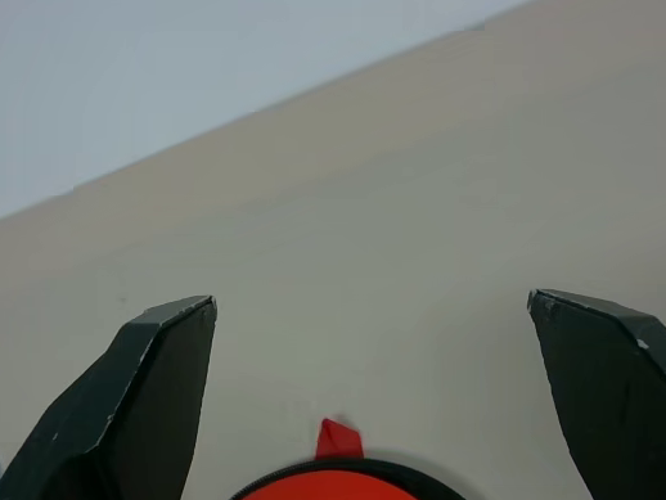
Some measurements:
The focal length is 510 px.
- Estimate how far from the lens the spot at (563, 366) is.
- Roughly 9.2 cm
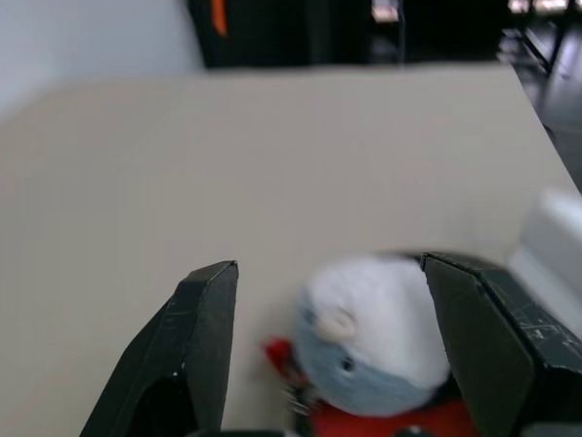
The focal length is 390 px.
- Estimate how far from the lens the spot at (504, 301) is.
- Roughly 6.9 cm
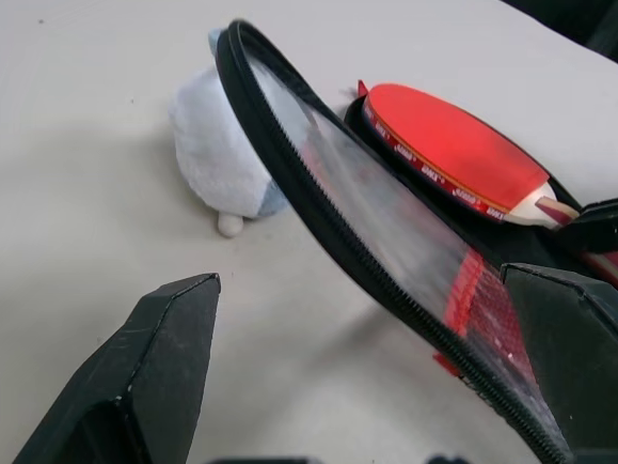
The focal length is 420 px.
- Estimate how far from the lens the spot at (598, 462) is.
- Roughly 4.6 cm
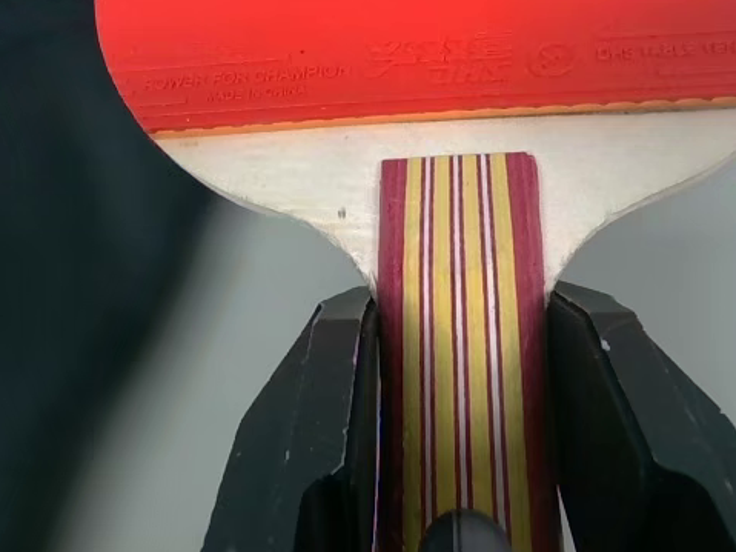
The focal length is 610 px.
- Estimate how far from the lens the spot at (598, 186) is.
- Roughly 9.3 cm
